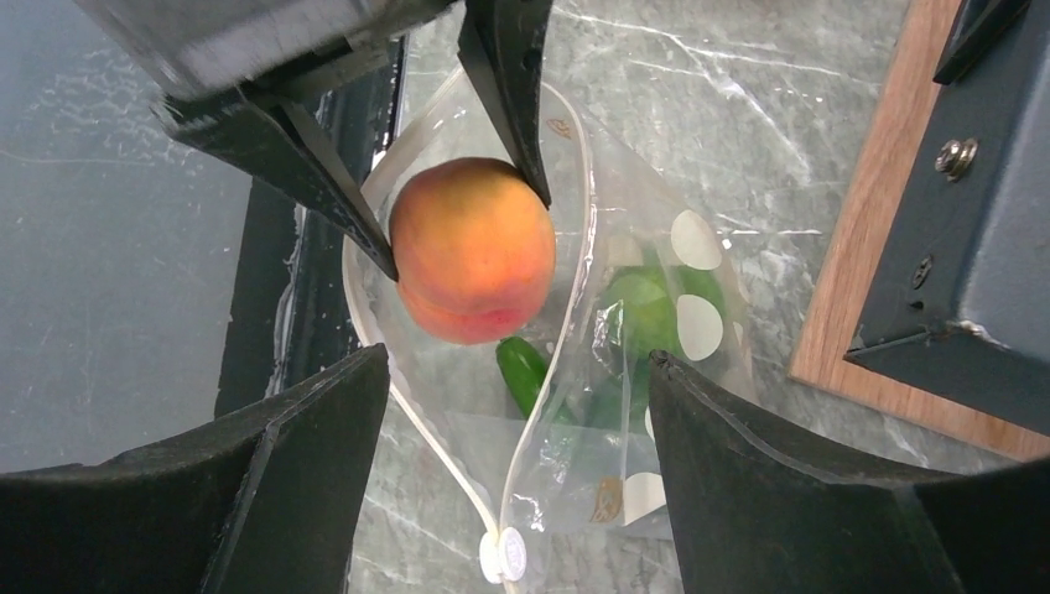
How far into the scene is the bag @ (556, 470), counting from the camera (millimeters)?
Roughly 191 millimeters.

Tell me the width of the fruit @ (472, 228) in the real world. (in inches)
2.6 inches, roughly.

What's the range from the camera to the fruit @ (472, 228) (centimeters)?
20.4 centimeters.

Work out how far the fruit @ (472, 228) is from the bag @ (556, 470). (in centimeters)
Best guess: 9.4 centimeters.

